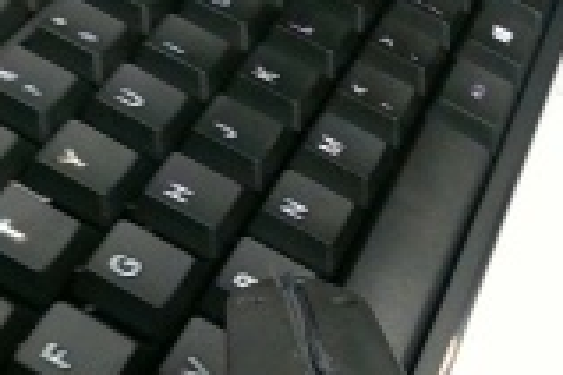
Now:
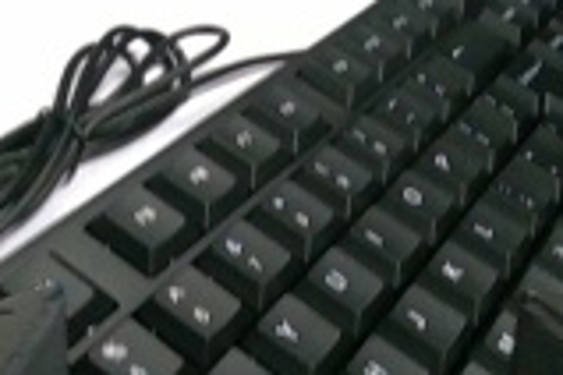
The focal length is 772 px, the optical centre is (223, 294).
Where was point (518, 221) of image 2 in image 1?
[342, 14]
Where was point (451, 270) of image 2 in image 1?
[265, 74]
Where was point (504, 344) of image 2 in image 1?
[327, 147]
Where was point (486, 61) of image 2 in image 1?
out of view
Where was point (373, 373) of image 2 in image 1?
[175, 194]
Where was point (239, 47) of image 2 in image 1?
out of view
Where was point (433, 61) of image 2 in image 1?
out of view
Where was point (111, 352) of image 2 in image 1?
out of view
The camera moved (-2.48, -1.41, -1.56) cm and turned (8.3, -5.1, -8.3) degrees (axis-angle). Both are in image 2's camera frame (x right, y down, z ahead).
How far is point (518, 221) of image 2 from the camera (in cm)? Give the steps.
Match in image 1: (342, 14)
Lens distortion: small
Without the rotation = (342, 14) rotated by (-8.3, 5.1, 8.3) degrees = (438, 155)
Disparity in x = 438 - 518 = -80 px
Pixels from centre = 438 - 223 = 215 px
Depth = (focal length · move right - pixels from centre · move ahead) / disparity = (772 · (-2.48) - 215 · (-1.56)) / (-80) = (-1914.56 - (-335.4)) / (-80) = -1579.16 / (-80) = 19.7 cm
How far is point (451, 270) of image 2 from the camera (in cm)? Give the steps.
Match in image 1: (265, 74)
Lens distortion: small
Without the rotation = (265, 74) rotated by (-8.3, 5.1, 8.3) degrees = (355, 202)
Disparity in x = 355 - 451 = -96 px
Pixels from centre = 355 - 223 = 132 px
Depth = (focal length · move right - pixels from centre · move ahead) / disparity = (772 · (-2.48) - 132 · (-1.56)) / (-96) = (-1914.56 - (-205.92)) / (-96) = -1708.64 / (-96) = 17.8 cm
